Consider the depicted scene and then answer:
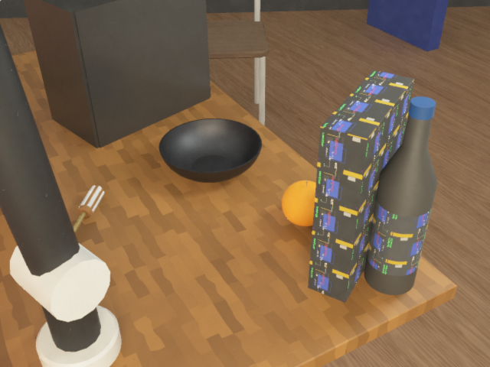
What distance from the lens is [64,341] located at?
0.703 metres

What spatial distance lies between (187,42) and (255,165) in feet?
1.088

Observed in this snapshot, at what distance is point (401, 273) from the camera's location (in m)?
0.807

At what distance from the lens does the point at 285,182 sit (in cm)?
107.1

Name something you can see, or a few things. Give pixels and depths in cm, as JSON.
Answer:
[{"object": "screwdriver", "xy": [89, 204], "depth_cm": 98.1}, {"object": "box", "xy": [354, 178], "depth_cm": 69.7}]

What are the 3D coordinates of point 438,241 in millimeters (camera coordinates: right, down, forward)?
(737, 223, 2138)

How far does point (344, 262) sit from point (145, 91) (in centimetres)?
63.1

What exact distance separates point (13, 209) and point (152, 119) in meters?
0.703

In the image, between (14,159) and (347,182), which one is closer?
(14,159)

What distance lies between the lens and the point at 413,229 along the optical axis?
760 mm

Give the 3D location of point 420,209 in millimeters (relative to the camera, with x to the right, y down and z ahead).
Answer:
(232, 34, 740)

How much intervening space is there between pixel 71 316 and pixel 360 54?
3.243 meters

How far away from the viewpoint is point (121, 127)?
1196mm

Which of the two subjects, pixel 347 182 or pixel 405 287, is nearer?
pixel 347 182

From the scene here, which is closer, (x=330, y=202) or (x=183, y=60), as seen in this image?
(x=330, y=202)

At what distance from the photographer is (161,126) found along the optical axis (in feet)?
4.097

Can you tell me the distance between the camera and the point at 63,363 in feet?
2.298

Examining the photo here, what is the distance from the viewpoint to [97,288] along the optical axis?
67.0cm
